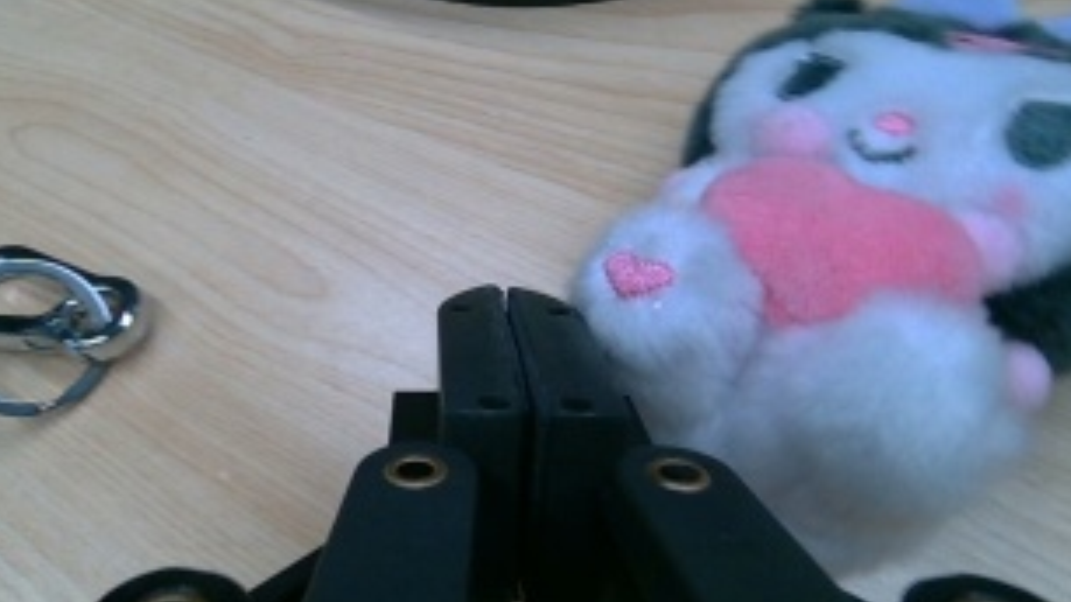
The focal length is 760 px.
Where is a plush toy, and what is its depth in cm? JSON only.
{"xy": [908, 236], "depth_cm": 10.2}
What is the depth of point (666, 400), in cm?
9.0
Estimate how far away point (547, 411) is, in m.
0.077
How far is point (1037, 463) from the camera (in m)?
0.120
